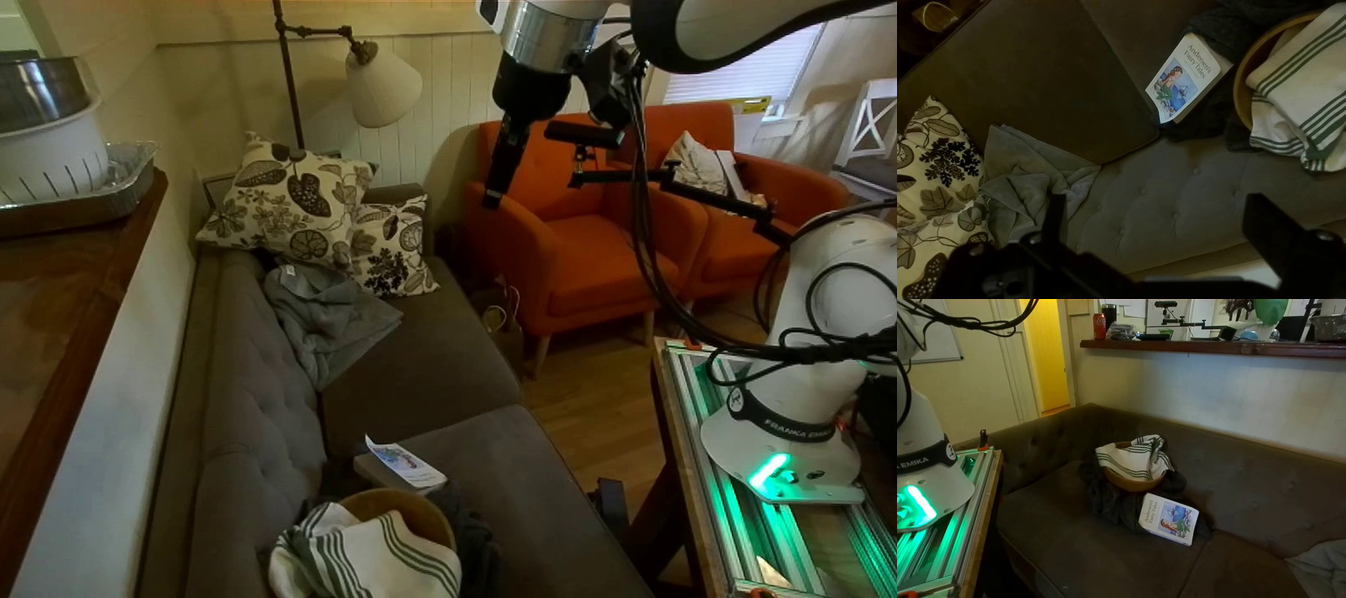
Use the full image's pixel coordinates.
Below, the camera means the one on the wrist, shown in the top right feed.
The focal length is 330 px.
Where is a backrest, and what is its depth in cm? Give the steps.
Position in the image: (1148, 211)
Edge pixels: (1211, 138), (1237, 244)
Size in pixels = sqrt((1237 - 1211)^2 + (244 - 138)^2) = 109 px
Actual size: about 28.5 cm
Depth = focal length * actual size / size in pixels = 330 * 28.5 / 109 = 86.3 cm
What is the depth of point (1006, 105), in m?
0.986
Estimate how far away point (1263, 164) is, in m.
0.766
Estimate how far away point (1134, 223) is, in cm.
90.1
